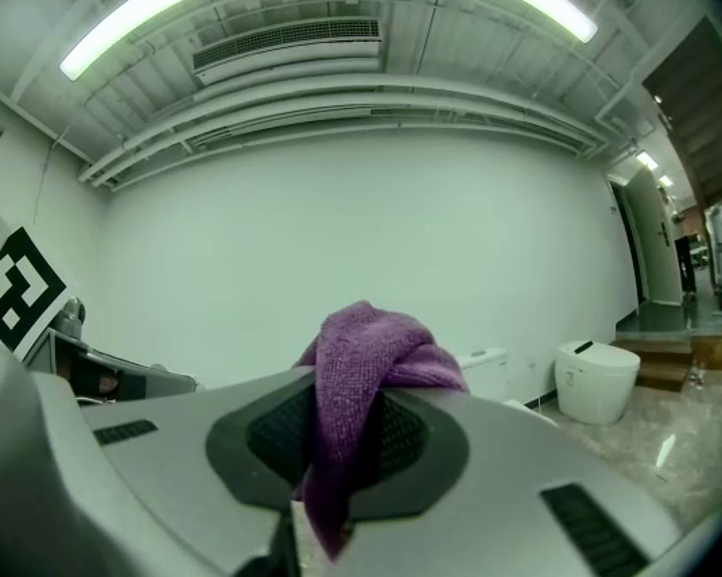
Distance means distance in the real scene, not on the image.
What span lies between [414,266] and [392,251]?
0.188 metres

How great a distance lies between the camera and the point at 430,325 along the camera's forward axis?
1.406m

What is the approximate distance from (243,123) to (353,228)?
53.47 inches

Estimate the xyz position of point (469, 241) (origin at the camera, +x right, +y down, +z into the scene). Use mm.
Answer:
(855, -349, 1482)

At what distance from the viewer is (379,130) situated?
4.998 feet

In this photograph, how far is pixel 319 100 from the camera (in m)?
1.110

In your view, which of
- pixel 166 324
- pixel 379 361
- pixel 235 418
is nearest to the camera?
pixel 235 418

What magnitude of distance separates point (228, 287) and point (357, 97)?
1.743 meters

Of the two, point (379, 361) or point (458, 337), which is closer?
point (379, 361)

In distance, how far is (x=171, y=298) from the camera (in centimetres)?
127.8

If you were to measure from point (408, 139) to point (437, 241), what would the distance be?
990 millimetres

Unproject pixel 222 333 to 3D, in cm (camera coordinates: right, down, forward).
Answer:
(-101.3, 35.7, 130.1)

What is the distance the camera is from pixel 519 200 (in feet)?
5.116

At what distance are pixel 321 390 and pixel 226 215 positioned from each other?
5.867 ft

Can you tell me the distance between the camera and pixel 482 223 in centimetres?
150.5

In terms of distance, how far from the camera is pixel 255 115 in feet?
3.618

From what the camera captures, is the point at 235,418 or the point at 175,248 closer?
the point at 235,418

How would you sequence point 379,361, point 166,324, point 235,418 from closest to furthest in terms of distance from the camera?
1. point 235,418
2. point 379,361
3. point 166,324

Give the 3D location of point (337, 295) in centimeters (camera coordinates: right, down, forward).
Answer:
(-16.1, 5.3, 138.9)

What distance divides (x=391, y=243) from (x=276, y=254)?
84.2cm

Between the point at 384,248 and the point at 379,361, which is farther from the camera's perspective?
the point at 384,248

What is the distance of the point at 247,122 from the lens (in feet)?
4.001

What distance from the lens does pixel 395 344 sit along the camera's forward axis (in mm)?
94
